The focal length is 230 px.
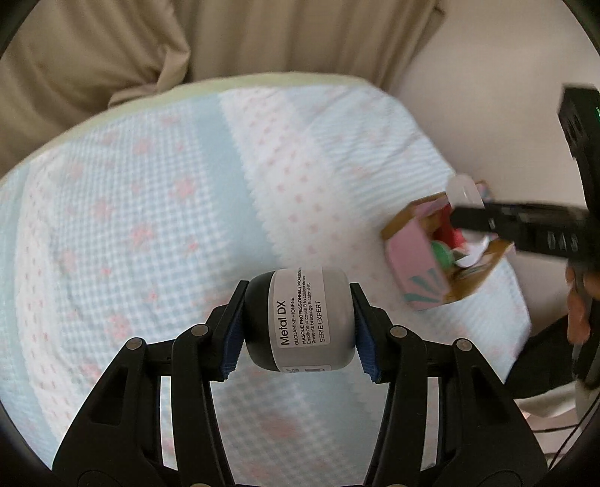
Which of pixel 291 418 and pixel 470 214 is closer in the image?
pixel 470 214

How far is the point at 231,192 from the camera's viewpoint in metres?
0.379

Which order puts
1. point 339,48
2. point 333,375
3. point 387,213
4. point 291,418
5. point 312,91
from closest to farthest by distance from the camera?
point 291,418 → point 333,375 → point 387,213 → point 312,91 → point 339,48

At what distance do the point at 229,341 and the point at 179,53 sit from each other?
664 millimetres

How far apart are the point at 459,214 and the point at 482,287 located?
43.8 cm

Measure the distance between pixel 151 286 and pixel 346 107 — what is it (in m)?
0.628

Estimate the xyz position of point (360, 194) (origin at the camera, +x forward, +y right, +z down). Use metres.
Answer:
(0.440, 0.123, -0.073)

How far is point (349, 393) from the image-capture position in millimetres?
274

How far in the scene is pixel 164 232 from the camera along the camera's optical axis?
0.318m

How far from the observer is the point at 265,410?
24.0 cm

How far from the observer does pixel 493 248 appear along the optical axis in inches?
15.49

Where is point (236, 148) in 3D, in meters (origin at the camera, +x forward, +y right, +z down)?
(0.424, -0.122, -0.165)

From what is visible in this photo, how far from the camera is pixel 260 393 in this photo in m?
0.251

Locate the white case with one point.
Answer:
(465, 191)

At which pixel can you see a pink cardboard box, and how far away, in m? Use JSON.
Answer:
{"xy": [420, 262], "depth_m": 0.327}

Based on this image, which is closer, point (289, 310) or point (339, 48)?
point (289, 310)

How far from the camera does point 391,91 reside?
2.630 ft

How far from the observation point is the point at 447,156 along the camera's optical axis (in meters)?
0.730

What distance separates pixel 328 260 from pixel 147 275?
0.935 feet
